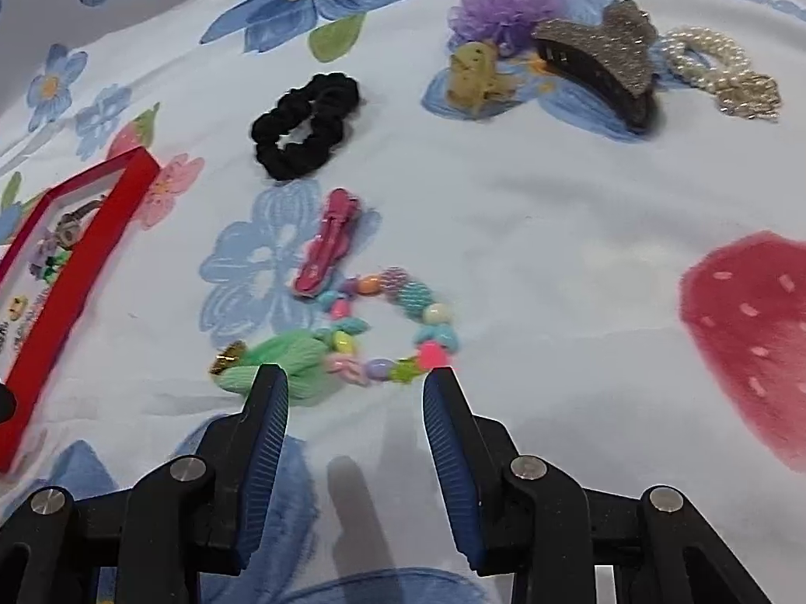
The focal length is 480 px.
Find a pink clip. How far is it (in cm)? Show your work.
Location: (325, 241)
Opposite edges: (308, 299), (350, 193)
Apparent size = √((350 − 308)² + (299 − 193)²) = 114 px
True size ≈ 5.9 cm
Distance from the camera = focal length × true size / apparent size = 480 × 5.9 / 114 = 24.8 cm
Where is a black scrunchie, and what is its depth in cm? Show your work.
Location: (305, 126)
Opposite edges: (262, 167), (358, 82)
Apparent size = √((358 − 262)² + (167 − 82)²) = 128 px
True size ≈ 8.3 cm
Distance from the camera = focal length × true size / apparent size = 480 × 8.3 / 128 = 31.1 cm
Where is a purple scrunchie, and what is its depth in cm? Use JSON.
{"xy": [500, 11], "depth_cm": 27.2}
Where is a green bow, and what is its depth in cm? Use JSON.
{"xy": [307, 359], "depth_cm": 19.3}
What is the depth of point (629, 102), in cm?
19.8
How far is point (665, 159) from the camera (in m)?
0.187
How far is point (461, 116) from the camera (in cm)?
26.1
